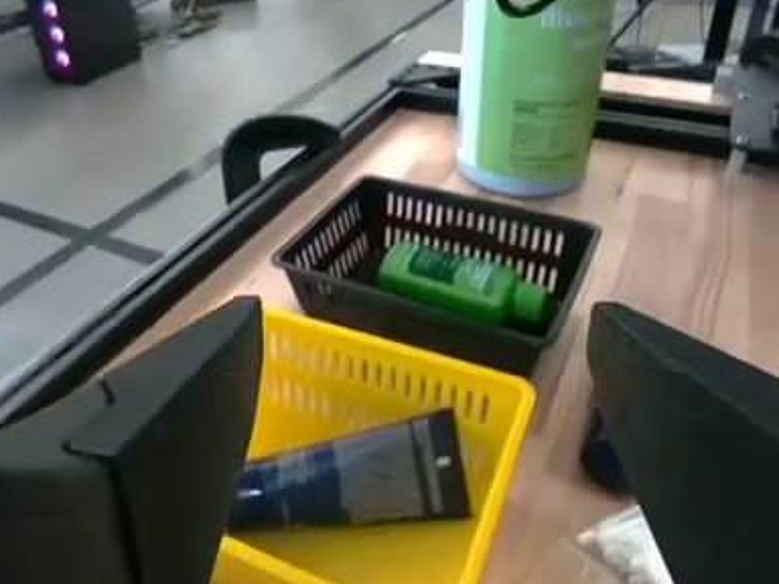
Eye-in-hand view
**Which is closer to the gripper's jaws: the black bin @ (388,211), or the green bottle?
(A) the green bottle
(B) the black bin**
A

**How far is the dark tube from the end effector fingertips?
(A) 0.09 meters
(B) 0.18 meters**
B

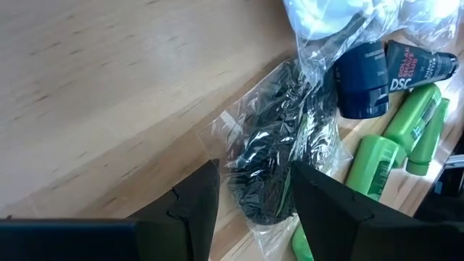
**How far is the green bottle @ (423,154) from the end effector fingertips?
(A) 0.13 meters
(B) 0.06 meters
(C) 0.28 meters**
C

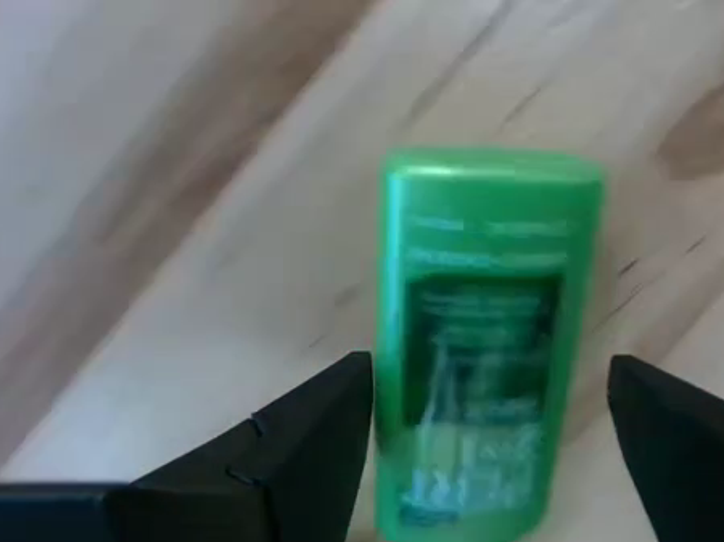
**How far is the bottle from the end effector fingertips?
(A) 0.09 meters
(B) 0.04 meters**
B

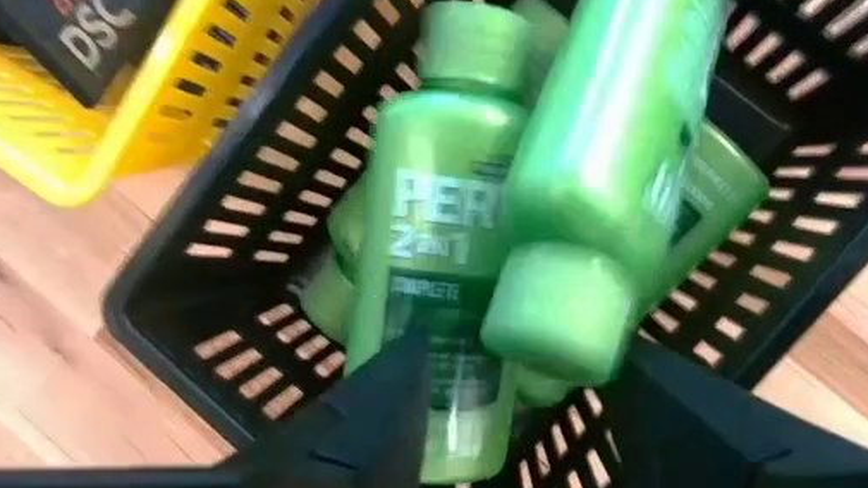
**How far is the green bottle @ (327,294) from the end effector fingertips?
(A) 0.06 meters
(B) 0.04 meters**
A

